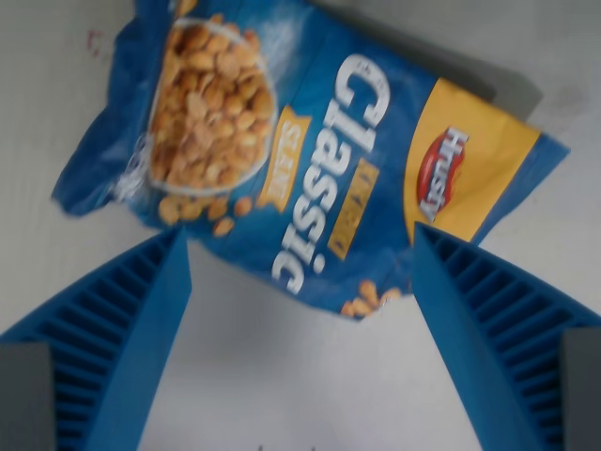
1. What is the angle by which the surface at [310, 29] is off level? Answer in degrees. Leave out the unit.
15
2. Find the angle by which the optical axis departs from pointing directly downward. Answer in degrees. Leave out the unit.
22
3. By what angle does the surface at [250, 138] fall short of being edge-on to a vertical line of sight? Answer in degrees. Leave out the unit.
79
